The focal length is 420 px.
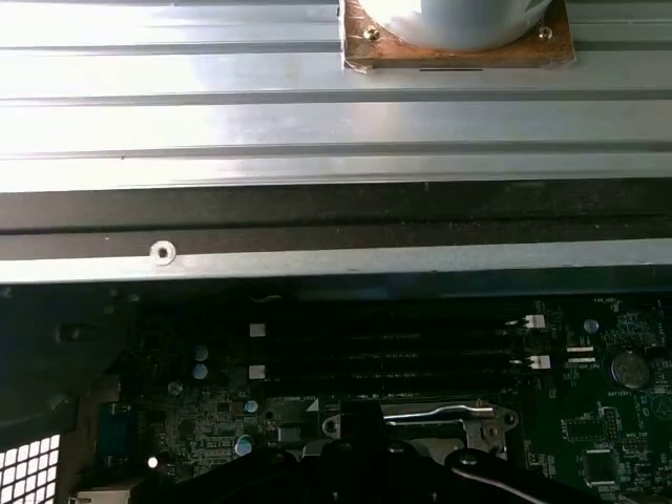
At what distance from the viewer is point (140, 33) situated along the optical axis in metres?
0.29

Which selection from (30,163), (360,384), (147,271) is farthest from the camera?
(30,163)

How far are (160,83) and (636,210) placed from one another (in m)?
0.29

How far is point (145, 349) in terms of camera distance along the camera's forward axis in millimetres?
222

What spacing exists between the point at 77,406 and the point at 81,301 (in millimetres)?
73

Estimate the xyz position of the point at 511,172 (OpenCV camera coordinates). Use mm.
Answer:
(115, -55, 271)

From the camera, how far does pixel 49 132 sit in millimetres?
272

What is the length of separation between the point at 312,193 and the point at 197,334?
167 mm

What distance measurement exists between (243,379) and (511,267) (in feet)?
0.56

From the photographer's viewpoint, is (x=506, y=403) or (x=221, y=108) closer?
(x=506, y=403)

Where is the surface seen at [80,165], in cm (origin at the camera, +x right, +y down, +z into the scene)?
(-16.7, -6.0, 26.8)

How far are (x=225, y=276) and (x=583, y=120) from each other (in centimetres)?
29.1

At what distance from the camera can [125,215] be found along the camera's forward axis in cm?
8.2

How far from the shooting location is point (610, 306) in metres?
0.23

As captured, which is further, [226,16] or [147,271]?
[226,16]

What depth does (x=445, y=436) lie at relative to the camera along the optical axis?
0.21m

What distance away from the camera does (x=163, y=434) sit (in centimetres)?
21.3

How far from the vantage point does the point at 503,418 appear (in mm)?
217

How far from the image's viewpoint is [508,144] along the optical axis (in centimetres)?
27.5

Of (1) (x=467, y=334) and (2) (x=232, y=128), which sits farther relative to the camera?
(2) (x=232, y=128)

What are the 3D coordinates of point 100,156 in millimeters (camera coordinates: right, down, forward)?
(-155, -66, 269)

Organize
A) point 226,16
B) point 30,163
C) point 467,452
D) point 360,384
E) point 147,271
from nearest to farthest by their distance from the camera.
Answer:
point 147,271
point 467,452
point 360,384
point 30,163
point 226,16

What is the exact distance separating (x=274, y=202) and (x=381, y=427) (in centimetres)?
7.5
